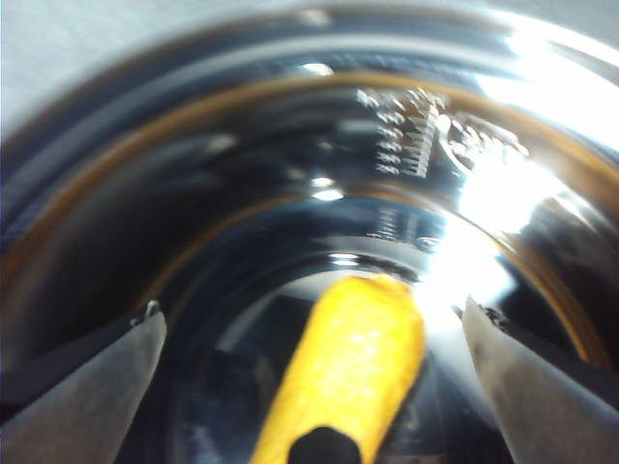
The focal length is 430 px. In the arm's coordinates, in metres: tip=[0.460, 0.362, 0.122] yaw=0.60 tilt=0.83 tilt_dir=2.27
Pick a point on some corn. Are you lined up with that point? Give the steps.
Corn: pixel (352, 363)
Going straight down, the gripper lands at: (321, 326)
Error right in the picture: about 0.010 m
Error up in the picture: about -0.020 m
Picture right, in the arm's axes = (cos(yaw), sin(yaw)) = (cos(0.60), sin(0.60)) = (0.825, 0.565)
Picture up, in the arm's axes = (-sin(yaw), cos(yaw)) = (-0.565, 0.825)
Move = error right * picture right + error up * picture up = 0.010 * (0.825, 0.565) + (-0.020) * (-0.565, 0.825) = (0.020, -0.011) m
Goal = tip + move = (0.460, 0.362) + (0.020, -0.011) = (0.480, 0.351) m
Distance to move = sqrt(0.020^2 + (-0.011)^2) = 0.023 m
Lined up (within 0.02 m)? 0.023 >= 0.02, so no
